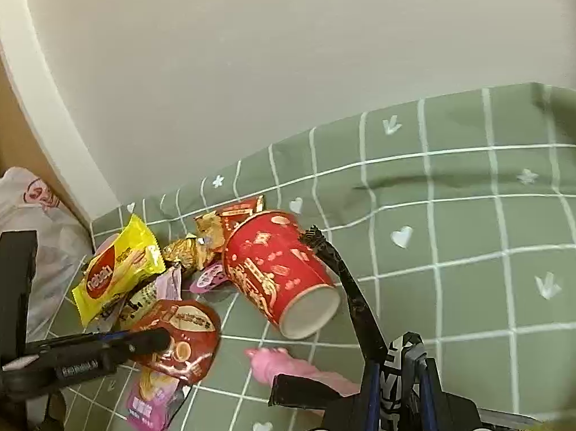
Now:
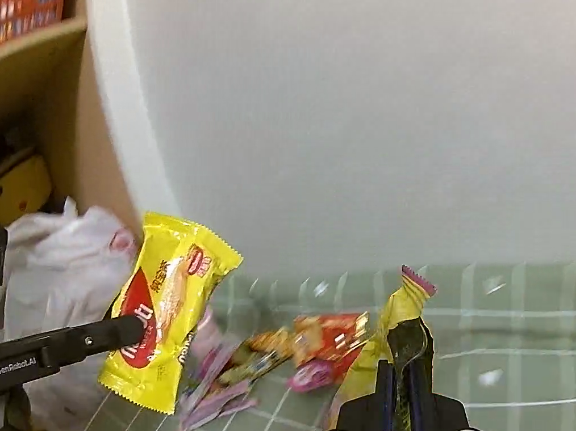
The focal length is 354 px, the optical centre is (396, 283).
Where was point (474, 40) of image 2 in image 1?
out of view
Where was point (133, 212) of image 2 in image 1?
[43, 160]
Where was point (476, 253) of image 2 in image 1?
[374, 100]
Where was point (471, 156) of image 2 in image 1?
out of view
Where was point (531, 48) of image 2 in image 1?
out of view
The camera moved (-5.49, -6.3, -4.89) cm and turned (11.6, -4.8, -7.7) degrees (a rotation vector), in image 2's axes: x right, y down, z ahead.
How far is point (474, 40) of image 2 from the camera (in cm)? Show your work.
Same point in image 1: out of view, so can't triangulate
Depth ≈ 22.2 cm
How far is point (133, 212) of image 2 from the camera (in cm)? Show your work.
Same point in image 1: (43, 160)
Lens distortion: too large to triangulate
Depth ≈ 37.2 cm
